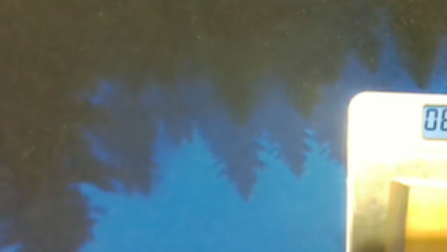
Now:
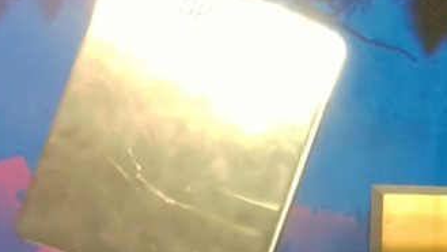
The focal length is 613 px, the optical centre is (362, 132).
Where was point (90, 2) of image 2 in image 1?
[329, 145]
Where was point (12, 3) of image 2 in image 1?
[258, 171]
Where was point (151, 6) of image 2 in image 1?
[394, 131]
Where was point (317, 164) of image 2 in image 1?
out of view
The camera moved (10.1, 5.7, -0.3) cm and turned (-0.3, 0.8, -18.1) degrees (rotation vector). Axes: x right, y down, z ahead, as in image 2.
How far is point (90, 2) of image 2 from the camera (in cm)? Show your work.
Same point in image 1: (329, 145)
Lens distortion: small
Corrected for the turn = (329, 145) rotated by (0.3, -0.8, 18.1) degrees = (319, 130)
Disparity in x = 319 - 90 = 229 px
Pixels from centre = 319 - 362 = -43 px
Depth = (focal length * move right - pixels from centre * move ahead) / disparity = (613 * 10.1 - (-43) * (-0.3)) / 229 = (6191.3 - 12.9) / 229 = 6178.4 / 229 = 27.0 cm
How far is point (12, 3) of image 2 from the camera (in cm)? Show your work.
Same point in image 1: (258, 171)
Lens distortion: small
Corrected for the turn = (258, 171) rotated by (0.3, -0.8, 18.1) degrees = (243, 132)
Disparity in x = 243 - 12 = 231 px
Pixels from centre = 243 - 362 = -119 px
Depth = (focal length * move right - pixels from centre * move ahead) / disparity = (613 * 10.1 - (-119) * (-0.3)) / 231 = (6191.3 - 35.7) / 231 = 6155.6 / 231 = 26.6 cm
